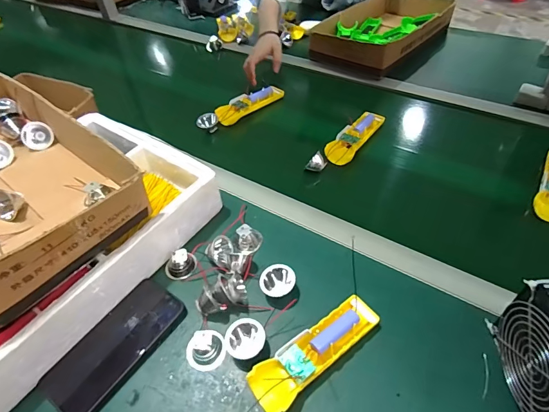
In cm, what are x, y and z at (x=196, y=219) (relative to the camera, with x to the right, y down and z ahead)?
(-11.8, 2.0, 55.1)

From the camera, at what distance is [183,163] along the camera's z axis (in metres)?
0.560

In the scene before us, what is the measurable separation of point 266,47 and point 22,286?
0.660 meters

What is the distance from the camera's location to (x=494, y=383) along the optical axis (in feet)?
1.313

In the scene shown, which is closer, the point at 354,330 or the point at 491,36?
the point at 354,330

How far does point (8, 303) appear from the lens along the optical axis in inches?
15.15

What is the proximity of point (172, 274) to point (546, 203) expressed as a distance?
566 mm

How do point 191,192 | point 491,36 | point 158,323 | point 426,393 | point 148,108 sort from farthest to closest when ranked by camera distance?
point 148,108 > point 491,36 > point 191,192 > point 158,323 > point 426,393

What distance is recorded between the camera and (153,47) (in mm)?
1231

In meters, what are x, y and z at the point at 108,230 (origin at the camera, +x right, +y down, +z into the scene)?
(-0.201, 0.028, 0.443)

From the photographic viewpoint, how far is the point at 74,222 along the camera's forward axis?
1.291 ft

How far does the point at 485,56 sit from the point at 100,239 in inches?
41.85

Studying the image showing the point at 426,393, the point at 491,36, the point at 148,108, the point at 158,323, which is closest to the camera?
the point at 426,393

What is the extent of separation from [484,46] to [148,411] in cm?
113.0

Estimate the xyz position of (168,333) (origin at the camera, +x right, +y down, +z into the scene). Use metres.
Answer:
(-0.132, 0.158, 0.464)

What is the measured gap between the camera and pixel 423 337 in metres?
0.434

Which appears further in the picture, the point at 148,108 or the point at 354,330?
the point at 148,108

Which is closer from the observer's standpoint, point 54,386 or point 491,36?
point 54,386

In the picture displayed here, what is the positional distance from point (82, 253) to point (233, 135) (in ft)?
1.394

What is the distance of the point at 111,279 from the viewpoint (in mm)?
459

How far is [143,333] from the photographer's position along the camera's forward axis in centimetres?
45.4

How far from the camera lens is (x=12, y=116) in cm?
59.5

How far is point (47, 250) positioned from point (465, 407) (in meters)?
0.466
